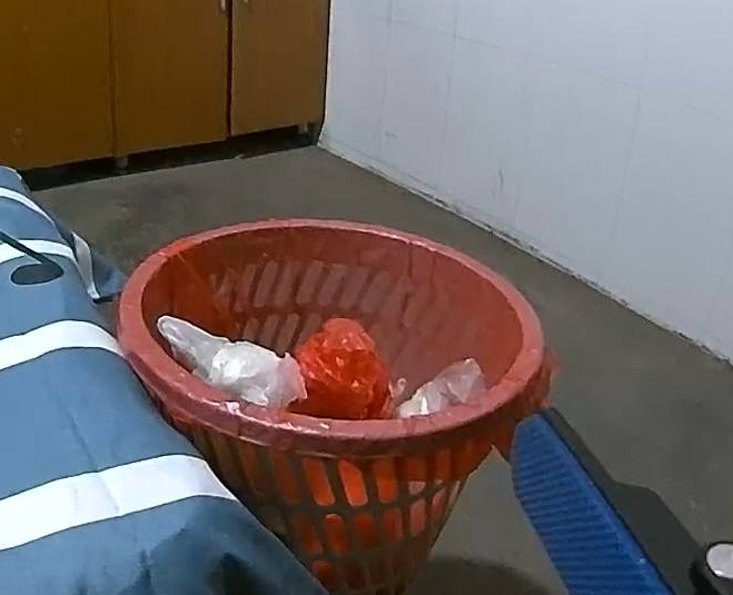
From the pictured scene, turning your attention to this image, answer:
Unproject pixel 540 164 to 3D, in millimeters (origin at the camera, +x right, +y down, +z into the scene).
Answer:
(435, -316, 1641)

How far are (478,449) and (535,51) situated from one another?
1.379 meters

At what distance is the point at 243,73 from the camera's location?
6.594ft

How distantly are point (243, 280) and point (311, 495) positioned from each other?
0.227 m

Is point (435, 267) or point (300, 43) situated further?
point (300, 43)

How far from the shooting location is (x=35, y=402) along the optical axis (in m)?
0.321

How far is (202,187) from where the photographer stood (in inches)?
75.25

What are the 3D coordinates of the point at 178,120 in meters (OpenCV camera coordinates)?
(-0.556, -0.529, 1.954)

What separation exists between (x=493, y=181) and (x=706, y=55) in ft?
2.292

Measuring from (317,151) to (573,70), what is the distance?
1.042 m

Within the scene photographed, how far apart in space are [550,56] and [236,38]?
0.954 metres

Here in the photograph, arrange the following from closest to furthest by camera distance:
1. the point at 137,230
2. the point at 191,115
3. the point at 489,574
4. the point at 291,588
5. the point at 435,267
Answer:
the point at 291,588 < the point at 435,267 < the point at 489,574 < the point at 137,230 < the point at 191,115

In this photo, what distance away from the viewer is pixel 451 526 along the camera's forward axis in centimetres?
91.0

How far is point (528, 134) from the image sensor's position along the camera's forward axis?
1.639 m

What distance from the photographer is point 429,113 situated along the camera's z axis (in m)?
1.890

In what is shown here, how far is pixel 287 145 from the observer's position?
90.98 inches

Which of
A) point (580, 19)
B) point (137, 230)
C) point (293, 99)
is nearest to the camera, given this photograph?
point (580, 19)

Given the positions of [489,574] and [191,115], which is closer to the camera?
[489,574]

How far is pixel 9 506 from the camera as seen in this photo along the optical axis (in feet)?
0.848

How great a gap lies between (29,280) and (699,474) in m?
1.070

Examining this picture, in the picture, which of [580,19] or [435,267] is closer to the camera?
[435,267]

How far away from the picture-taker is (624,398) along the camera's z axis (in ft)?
4.055

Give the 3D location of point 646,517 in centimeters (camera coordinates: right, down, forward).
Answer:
(4.0, 3.1, 8.8)
